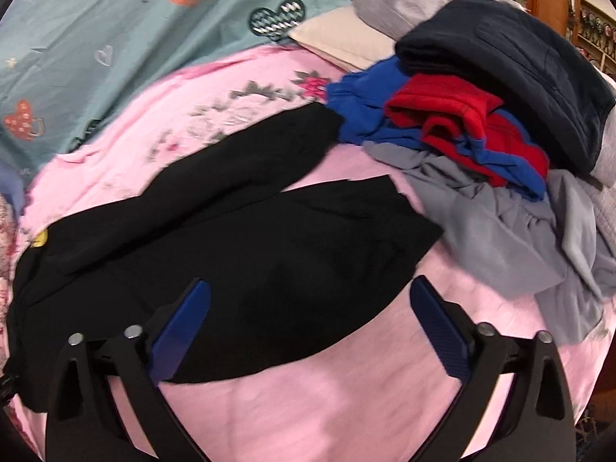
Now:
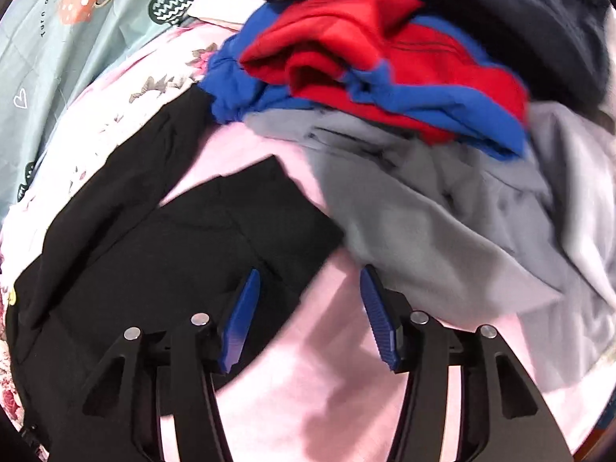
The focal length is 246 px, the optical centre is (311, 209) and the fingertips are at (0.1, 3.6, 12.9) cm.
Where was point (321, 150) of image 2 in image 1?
[421, 179]
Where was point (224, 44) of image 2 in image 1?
[344, 78]
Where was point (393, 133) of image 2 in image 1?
[469, 176]
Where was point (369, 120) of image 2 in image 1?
[462, 165]
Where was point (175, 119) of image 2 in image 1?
[303, 126]
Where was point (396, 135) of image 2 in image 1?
[470, 178]
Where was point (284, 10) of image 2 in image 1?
[413, 76]
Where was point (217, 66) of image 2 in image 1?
[340, 95]
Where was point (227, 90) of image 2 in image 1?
[355, 118]
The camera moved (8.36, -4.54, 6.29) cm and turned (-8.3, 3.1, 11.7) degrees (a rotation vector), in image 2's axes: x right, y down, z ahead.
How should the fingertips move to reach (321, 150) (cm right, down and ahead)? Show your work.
In image 1: (421, 179)
Lens distortion: too large to triangulate
Estimated depth ≈ 16.8 cm
Right of the camera = (x - centre x) × depth / focal length = (321 - 311) × 16.8 / 246 = 0.7 cm
Down from the camera = (y - centre y) × depth / focal length = (150 - 209) × 16.8 / 246 = -4.0 cm
Offset = (right, down, depth) - fingertips = (0.7, -4.0, 16.8) - (0.1, 3.6, 12.9) = (0.6, -7.6, 3.9) cm
Would the fingertips close on that exact spot? no
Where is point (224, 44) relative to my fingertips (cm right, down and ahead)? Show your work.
In image 1: (344, 78)
Lens distortion: too large to triangulate
Estimated depth ≈ 21.5 cm
Right of the camera ≈ -9.7 cm
Down from the camera ≈ -18.3 cm
Offset = (right, down, depth) - fingertips = (-9.7, -18.3, 21.5) - (0.1, 3.6, 12.9) = (-9.8, -21.9, 8.6) cm
Would the fingertips close on that exact spot? no
